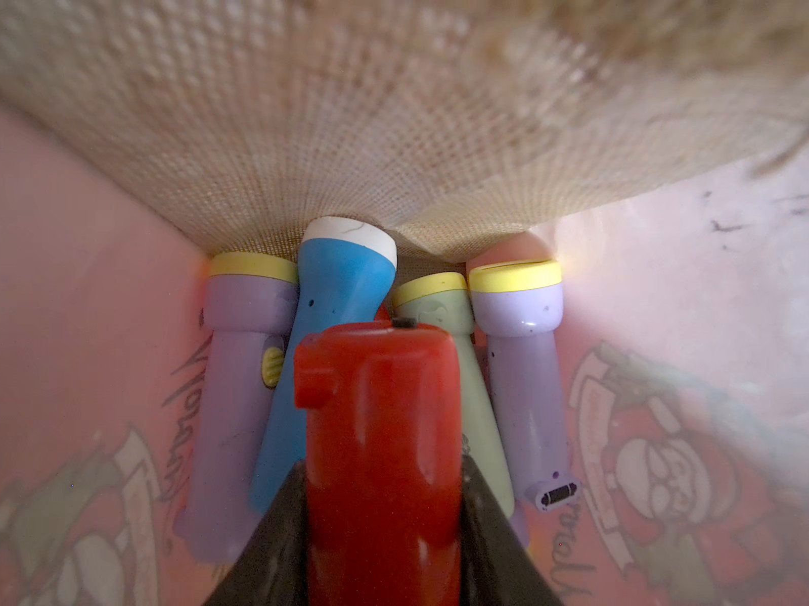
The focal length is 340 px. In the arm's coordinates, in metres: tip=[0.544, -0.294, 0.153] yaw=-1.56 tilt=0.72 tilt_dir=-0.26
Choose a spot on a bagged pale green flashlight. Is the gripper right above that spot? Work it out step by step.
Bagged pale green flashlight: at (482, 410)
Spot straight below the gripper: (376, 482)
Error right in the picture ≈ 0.071 m
Error up in the picture ≈ 0.010 m
Picture right, in the arm's axes = (cos(yaw), sin(yaw)) = (cos(-1.56), sin(-1.56)) = (0.011, -1.000)
Picture up, in the arm's axes = (-sin(yaw), cos(yaw)) = (1.000, 0.011)
Move = error right × picture right + error up × picture up = 0.071 × (0.011, -1.000) + 0.010 × (1.000, 0.011) = (0.011, -0.071) m
New position = tip + move = (0.544, -0.294) + (0.011, -0.071) = (0.555, -0.365) m
Length of the move = √(0.011² + (-0.071)²) = 0.072 m
Lined up (within 0.02 m)? 0.072 ≥ 0.02, so no
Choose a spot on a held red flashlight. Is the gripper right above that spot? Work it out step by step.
Held red flashlight: at (376, 418)
Spot straight below the gripper: (376, 482)
Error right in the picture ≈ -0.008 m
Error up in the picture ≈ 0.020 m
Picture right, in the arm's axes = (cos(yaw), sin(yaw)) = (cos(-1.56), sin(-1.56)) = (0.011, -1.000)
Picture up, in the arm's axes = (-sin(yaw), cos(yaw)) = (1.000, 0.011)
Move = error right × picture right + error up × picture up = -0.008 × (0.011, -1.000) + 0.020 × (1.000, 0.011) = (0.020, 0.008) m
New position = tip + move = (0.544, -0.294) + (0.020, 0.008) = (0.564, -0.286) m
Length of the move = √(0.020² + 0.008²) = 0.022 m
Lined up (within 0.02 m)? 0.022 ≥ 0.02, so no
